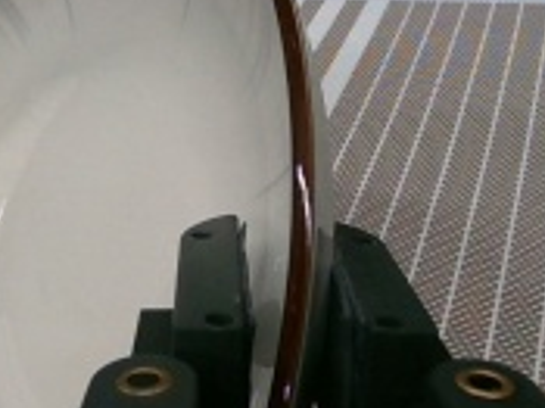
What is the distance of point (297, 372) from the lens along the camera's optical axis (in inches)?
3.07

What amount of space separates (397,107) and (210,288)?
0.683 ft

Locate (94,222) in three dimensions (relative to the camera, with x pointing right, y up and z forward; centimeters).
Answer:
(-4.2, -0.4, 15.8)

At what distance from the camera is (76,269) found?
0.514 ft

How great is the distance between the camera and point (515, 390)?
0.225 ft

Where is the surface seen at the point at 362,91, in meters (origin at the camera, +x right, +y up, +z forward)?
(0.037, 0.046, 0.292)

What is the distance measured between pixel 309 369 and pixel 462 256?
0.142 meters

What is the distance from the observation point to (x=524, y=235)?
22.0 centimetres

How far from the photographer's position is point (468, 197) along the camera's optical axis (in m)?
0.234

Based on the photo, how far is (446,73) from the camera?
0.295 metres

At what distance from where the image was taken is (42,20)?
177mm

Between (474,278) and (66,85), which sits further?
(474,278)

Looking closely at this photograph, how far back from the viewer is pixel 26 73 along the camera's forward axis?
0.182m

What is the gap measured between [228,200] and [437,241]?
114 millimetres

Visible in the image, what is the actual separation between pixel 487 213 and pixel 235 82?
5.00 inches

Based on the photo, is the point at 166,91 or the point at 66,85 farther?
the point at 66,85

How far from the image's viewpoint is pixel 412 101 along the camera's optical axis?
282 millimetres

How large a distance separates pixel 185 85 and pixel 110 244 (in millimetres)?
39

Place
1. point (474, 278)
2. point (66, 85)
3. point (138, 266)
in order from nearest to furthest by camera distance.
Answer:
point (138, 266) → point (66, 85) → point (474, 278)

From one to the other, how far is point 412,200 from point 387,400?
16.7cm

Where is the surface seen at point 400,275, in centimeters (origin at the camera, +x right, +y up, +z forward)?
(1.6, -0.9, 8.8)

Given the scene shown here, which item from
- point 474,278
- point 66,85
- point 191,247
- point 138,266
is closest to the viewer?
point 191,247

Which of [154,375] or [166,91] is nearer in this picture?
[154,375]
